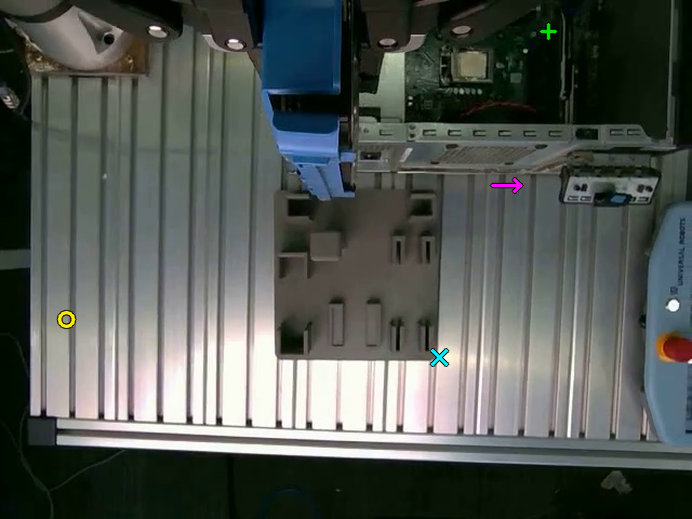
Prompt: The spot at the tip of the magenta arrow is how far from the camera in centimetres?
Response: 54.3

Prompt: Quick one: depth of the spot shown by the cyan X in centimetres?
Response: 55.2

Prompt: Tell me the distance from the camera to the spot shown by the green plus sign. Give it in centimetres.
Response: 47.2

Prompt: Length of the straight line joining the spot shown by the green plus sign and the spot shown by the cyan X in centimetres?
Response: 40.4

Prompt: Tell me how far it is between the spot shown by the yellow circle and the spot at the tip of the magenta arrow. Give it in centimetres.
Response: 61.7

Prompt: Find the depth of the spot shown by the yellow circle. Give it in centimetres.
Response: 56.0

